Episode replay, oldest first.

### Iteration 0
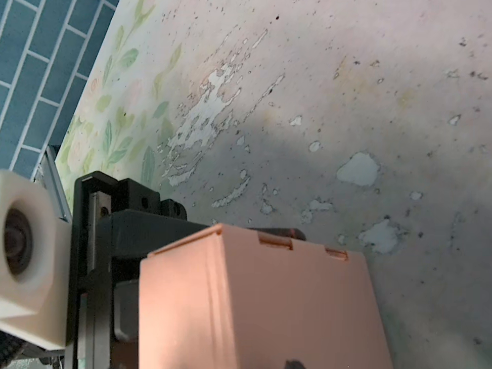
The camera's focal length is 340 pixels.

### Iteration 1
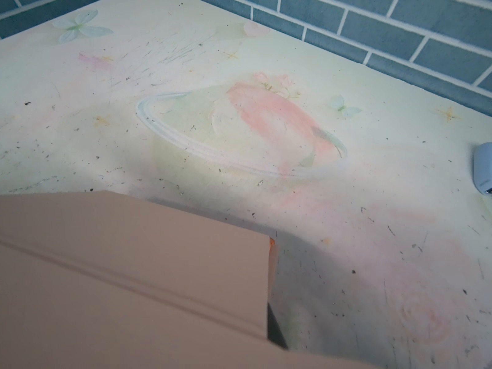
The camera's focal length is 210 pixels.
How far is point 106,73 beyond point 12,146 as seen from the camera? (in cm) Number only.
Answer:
7.8
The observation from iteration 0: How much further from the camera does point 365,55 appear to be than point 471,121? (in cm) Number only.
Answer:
4.1
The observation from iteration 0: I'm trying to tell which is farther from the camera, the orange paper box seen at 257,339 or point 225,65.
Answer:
point 225,65
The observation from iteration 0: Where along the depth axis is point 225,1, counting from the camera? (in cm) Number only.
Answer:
31.4
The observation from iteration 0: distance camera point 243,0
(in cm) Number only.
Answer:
29.7
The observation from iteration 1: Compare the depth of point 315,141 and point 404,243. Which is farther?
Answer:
point 315,141
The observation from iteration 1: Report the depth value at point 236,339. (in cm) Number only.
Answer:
6.6
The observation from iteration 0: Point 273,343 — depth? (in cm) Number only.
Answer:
10.7
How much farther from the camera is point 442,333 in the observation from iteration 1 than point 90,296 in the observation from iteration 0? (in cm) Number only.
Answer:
2.5
